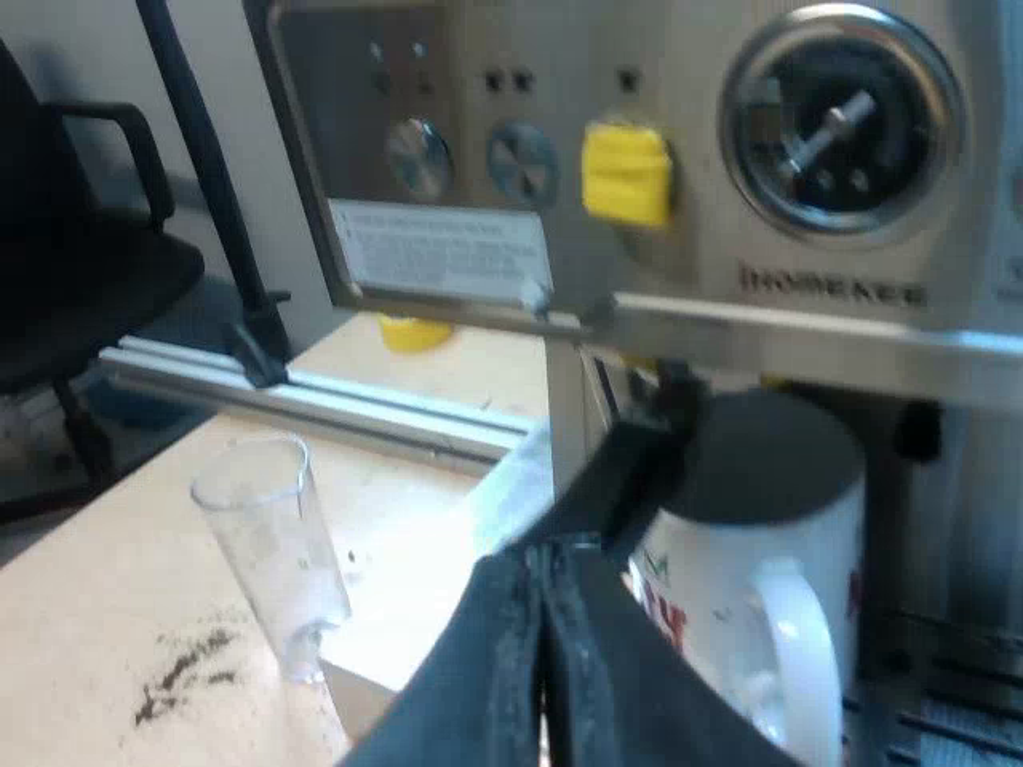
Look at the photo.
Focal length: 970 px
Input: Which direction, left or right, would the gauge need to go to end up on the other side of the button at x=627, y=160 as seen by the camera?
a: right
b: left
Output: b
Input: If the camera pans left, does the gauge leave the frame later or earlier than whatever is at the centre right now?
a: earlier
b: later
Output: a
